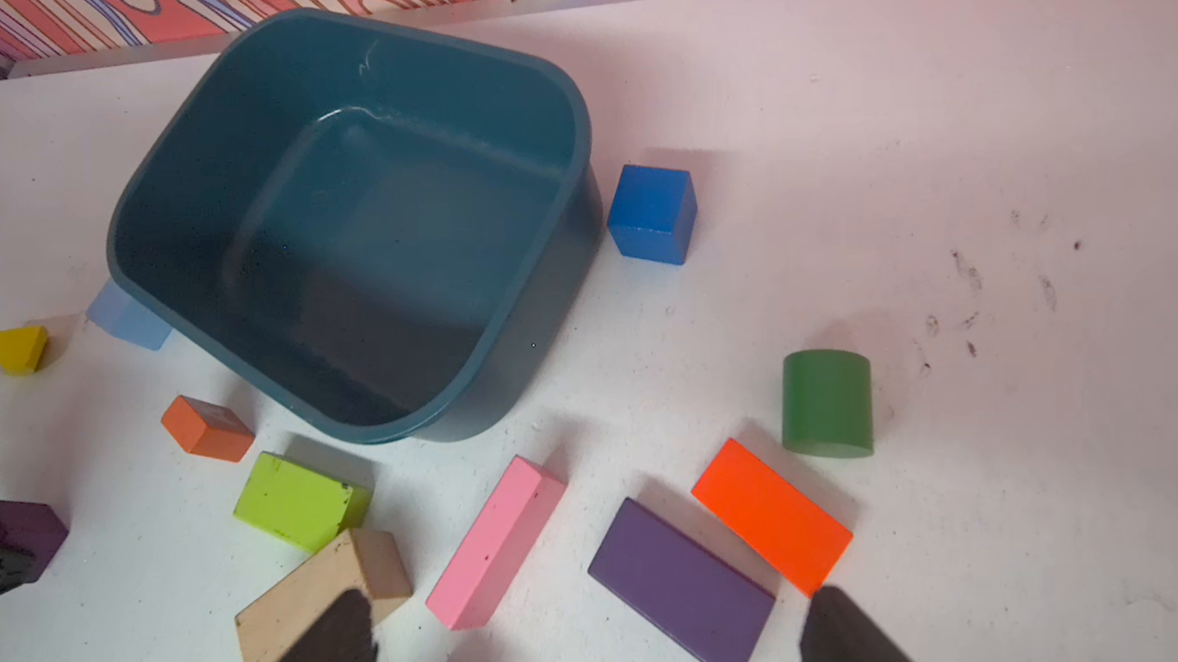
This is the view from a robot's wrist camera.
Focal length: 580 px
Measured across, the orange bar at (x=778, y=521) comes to 2.5 centimetres.
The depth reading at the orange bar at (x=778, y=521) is 20.6 centimetres.
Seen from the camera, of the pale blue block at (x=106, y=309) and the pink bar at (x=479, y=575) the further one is the pale blue block.
